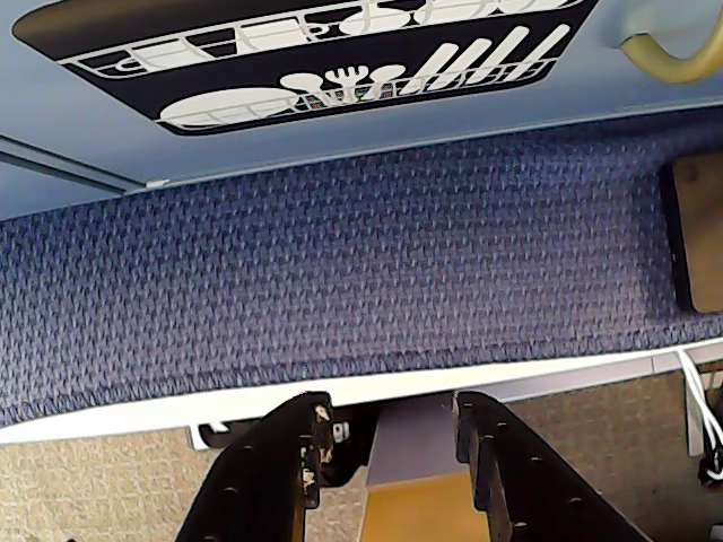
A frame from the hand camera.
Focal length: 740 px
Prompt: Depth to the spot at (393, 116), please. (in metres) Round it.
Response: roughly 0.27 m

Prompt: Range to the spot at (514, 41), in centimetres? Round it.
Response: roughly 21 cm

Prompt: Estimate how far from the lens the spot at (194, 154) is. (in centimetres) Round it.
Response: roughly 28 cm

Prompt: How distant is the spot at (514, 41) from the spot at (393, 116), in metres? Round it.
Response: roughly 0.07 m

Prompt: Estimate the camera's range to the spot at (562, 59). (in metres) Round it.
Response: roughly 0.23 m

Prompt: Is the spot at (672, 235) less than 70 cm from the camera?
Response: yes

